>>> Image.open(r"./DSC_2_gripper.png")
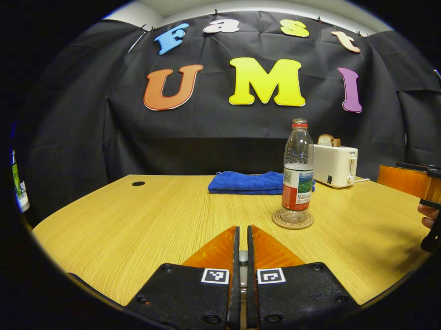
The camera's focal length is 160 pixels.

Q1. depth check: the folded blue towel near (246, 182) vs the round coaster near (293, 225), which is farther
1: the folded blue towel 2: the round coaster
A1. 1

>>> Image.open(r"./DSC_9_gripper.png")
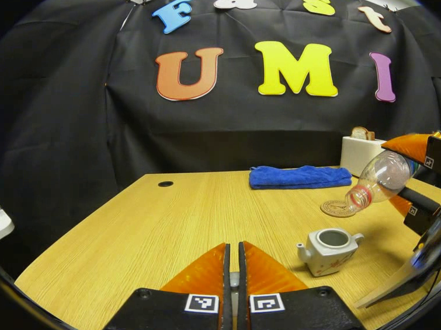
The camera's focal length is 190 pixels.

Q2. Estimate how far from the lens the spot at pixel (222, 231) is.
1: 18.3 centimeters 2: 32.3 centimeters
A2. 2

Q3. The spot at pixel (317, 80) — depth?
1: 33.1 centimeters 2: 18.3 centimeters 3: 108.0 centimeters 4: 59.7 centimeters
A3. 4

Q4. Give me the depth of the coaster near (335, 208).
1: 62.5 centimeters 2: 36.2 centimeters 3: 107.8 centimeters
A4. 2

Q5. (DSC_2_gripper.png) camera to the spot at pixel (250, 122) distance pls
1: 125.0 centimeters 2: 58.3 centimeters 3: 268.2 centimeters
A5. 2

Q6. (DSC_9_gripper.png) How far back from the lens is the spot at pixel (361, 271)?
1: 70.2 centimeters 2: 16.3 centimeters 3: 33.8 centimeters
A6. 2

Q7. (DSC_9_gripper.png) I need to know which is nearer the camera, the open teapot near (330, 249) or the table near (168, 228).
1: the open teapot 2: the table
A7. 1

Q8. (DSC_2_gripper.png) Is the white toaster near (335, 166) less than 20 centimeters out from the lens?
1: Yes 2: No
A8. 2

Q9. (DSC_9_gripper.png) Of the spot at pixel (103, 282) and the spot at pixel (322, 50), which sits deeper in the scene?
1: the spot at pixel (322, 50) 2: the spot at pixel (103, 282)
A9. 1

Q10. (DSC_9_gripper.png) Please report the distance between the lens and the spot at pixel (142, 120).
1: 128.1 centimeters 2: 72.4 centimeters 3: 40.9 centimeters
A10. 2

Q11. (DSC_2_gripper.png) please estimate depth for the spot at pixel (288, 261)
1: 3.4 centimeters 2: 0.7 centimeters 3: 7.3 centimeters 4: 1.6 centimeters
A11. 3

